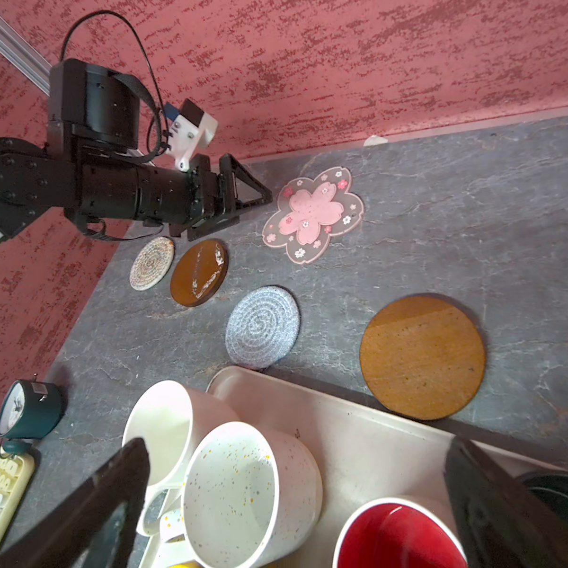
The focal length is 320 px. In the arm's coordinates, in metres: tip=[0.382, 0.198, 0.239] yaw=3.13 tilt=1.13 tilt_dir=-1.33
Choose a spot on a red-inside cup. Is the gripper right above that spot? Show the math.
Red-inside cup: pixel (394, 537)
Spot straight below the gripper: (423, 494)
Offset right in the picture ≈ -0.026 m
Offset up in the picture ≈ -0.026 m
Picture right, in the arm's axes = (cos(yaw), sin(yaw)) = (cos(3.13), sin(3.13)) = (-1.000, 0.012)
Picture up, in the arm's axes = (-sin(yaw), cos(yaw)) = (-0.012, -1.000)
Move = offset right × picture right + offset up × picture up = -0.026 × (-1.000, 0.012) + (-0.026) × (-0.012, -1.000) = (0.026, 0.026) m
New position = tip + move = (0.382, 0.198) + (0.026, 0.026) = (0.408, 0.224) m
Length of the move = √(0.026² + 0.026²) = 0.037 m
Lined up (within 0.02 m)? 0.037 ≥ 0.02, so no
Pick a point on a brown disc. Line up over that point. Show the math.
Brown disc: pixel (422, 348)
Spot straight below the gripper: (423, 494)
Offset right in the picture ≈ 0.025 m
Offset up in the picture ≈ 0.107 m
Picture right, in the arm's axes = (cos(yaw), sin(yaw)) = (cos(3.13), sin(3.13)) = (-1.000, 0.012)
Picture up, in the arm's axes = (-sin(yaw), cos(yaw)) = (-0.012, -1.000)
Move = offset right × picture right + offset up × picture up = 0.025 × (-1.000, 0.012) + 0.107 × (-0.012, -1.000) = (-0.026, -0.107) m
New position = tip + move = (0.382, 0.198) + (-0.026, -0.107) = (0.356, 0.091) m
Length of the move = √((-0.026)² + (-0.107)²) = 0.110 m
Lined up before the move (within 0.02 m)? 0.110 ≥ 0.02, so no
